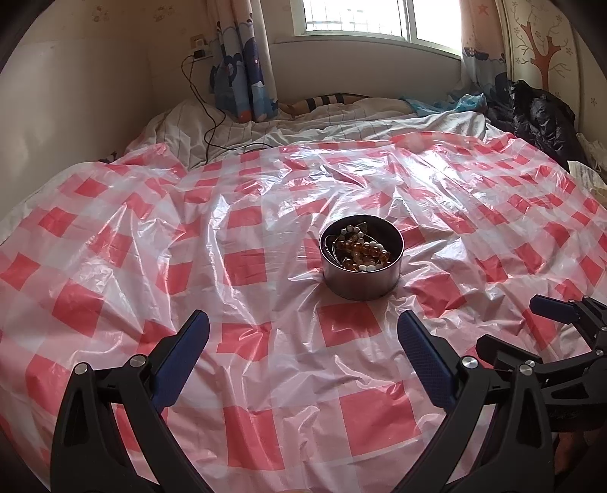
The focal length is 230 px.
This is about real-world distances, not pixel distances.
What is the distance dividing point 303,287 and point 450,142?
27.41 inches

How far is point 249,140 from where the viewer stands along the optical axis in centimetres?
74.7

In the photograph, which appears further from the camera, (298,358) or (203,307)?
(203,307)

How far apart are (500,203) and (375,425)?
1.482 ft

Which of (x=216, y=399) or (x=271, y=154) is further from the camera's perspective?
(x=271, y=154)

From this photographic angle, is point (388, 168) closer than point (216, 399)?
No

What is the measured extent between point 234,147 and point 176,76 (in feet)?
2.003

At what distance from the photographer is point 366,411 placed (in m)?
0.145

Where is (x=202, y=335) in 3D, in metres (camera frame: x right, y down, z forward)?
(-0.049, 0.044, 0.103)

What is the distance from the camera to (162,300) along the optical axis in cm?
25.6

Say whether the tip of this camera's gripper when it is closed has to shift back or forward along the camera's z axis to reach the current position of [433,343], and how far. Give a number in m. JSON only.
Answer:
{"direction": "back", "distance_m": 0.051}

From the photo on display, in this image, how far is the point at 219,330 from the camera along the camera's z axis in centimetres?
23.1

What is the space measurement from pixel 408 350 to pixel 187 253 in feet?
1.030

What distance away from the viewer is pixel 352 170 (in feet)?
1.647

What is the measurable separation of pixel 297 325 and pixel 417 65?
1.403 metres

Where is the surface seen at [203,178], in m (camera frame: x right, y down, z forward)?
(-0.257, -0.179, 0.558)

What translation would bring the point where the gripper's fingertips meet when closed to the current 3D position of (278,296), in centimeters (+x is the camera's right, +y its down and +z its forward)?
(-2.6, 2.2, 13.4)

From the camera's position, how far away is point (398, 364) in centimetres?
17.5

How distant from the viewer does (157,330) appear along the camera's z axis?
22.3 centimetres

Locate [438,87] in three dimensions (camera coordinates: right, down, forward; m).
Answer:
(0.794, -0.928, 0.945)

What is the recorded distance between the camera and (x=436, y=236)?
286mm

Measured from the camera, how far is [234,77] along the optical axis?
697 millimetres

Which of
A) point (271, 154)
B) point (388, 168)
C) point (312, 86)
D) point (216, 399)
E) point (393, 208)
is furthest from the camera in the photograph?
point (312, 86)

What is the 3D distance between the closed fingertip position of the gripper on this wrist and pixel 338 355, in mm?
98

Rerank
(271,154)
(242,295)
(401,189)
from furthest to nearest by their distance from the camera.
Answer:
1. (271,154)
2. (401,189)
3. (242,295)

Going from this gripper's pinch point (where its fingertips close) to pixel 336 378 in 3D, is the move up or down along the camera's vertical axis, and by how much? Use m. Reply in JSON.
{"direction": "down", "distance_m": 0.078}

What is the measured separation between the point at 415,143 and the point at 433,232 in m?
0.443
